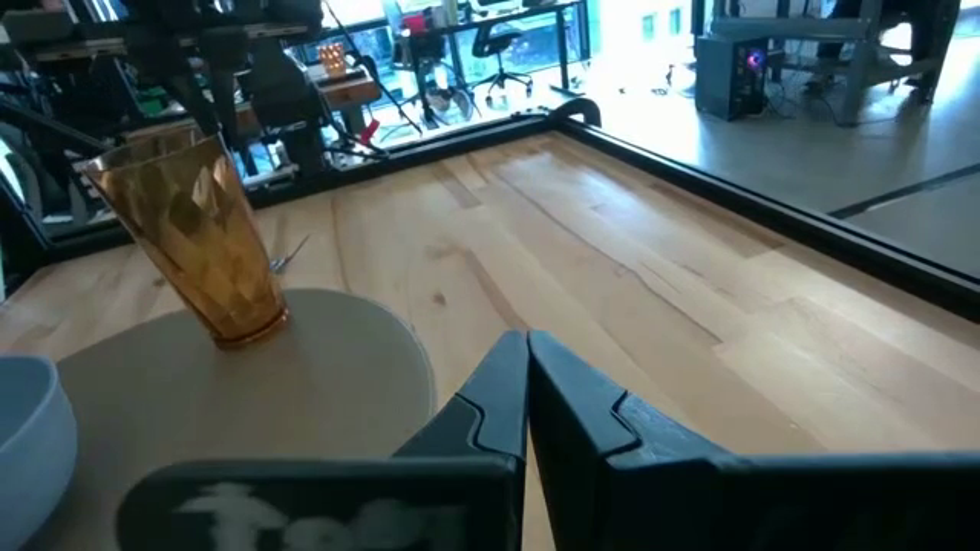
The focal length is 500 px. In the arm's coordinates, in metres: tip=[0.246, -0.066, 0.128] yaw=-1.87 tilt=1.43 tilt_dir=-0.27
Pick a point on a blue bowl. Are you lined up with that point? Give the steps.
Blue bowl: at (39, 430)
Where the gripper would land if lowered straight down: below the image
Offset right in the image ~ -0.250 m
Offset up in the image ~ 0.086 m
Image right, in the arm's axes = (cos(yaw), sin(yaw)) = (cos(-1.87), sin(-1.87)) = (-0.295, -0.956)
Image up, in the arm's axes = (-sin(yaw), cos(yaw)) = (0.956, -0.295)
Move = offset right * image right + offset up * image up = -0.250 * (-0.295, -0.956) + 0.086 * (0.956, -0.295) = (0.156, 0.214) m
Target = tip + move = (0.246, -0.066) + (0.156, 0.214) = (0.402, 0.148) m
Length of the move = sqrt(0.156**2 + 0.214**2) = 0.265 m
Lined up (within 0.02 m)? 0.265 >= 0.02, so no
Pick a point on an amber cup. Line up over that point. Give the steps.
Amber cup: at (164, 178)
Where the gripper would land if lowered straight down: below the image
Offset right in the image ~ -0.215 m
Offset up in the image ~ 0.211 m
Image right, in the arm's axes = (cos(yaw), sin(yaw)) = (cos(-1.87), sin(-1.87)) = (-0.295, -0.956)
Image up, in the arm's axes = (-sin(yaw), cos(yaw)) = (0.956, -0.295)
Move = offset right * image right + offset up * image up = -0.215 * (-0.295, -0.956) + 0.211 * (0.956, -0.295) = (0.265, 0.143) m
Target = tip + move = (0.246, -0.066) + (0.265, 0.143) = (0.511, 0.077) m
Length of the move = sqrt(0.265**2 + 0.143**2) = 0.301 m
Already lined up (within 0.02 m)? 0.301 >= 0.02, so no
